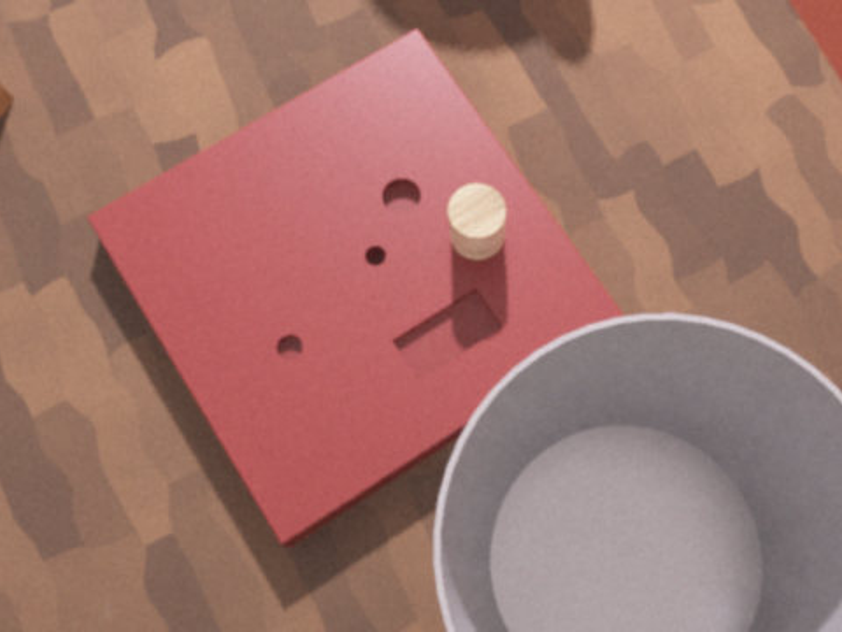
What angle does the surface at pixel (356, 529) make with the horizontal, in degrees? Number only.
0
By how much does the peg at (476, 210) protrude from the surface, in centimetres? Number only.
2.0
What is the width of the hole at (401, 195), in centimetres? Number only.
1.3
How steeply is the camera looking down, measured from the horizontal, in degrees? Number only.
74
